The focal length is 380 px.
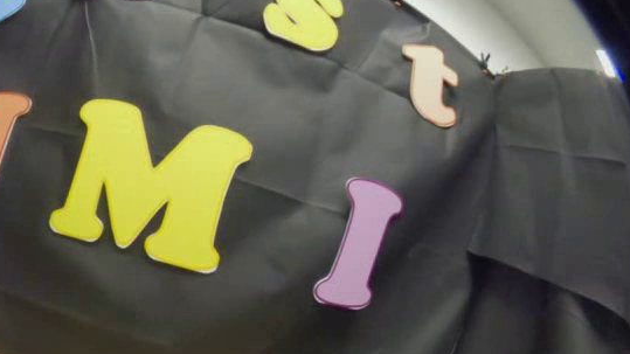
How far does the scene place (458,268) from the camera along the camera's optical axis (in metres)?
0.958

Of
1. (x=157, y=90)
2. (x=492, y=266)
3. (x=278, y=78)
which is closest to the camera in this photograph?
(x=157, y=90)

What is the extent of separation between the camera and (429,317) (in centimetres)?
89.6

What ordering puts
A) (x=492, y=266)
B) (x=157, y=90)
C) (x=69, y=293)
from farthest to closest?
(x=492, y=266)
(x=157, y=90)
(x=69, y=293)

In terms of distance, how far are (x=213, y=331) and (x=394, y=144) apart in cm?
63.7

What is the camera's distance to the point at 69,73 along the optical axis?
2.198 feet

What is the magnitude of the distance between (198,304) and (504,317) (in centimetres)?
81.6

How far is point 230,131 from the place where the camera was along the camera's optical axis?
2.422 ft

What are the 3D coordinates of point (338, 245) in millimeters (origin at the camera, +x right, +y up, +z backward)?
(51, -160, -760)

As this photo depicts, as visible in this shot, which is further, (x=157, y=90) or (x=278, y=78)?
(x=278, y=78)

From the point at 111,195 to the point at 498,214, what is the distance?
990mm

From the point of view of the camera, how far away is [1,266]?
54.7cm

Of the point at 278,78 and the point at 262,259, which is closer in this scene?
the point at 262,259

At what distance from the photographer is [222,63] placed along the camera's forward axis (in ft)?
2.517

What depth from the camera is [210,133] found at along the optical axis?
2.357 ft

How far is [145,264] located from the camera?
637mm

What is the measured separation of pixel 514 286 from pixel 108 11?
1.295 metres

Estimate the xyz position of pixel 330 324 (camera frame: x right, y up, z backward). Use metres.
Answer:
(0.046, -0.368, -0.768)

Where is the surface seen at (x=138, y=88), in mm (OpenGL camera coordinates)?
(-347, 231, -693)

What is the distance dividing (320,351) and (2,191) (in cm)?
83.1

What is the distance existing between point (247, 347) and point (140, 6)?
0.924 meters

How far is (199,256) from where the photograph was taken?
670 millimetres

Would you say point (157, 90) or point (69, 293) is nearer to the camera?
point (69, 293)
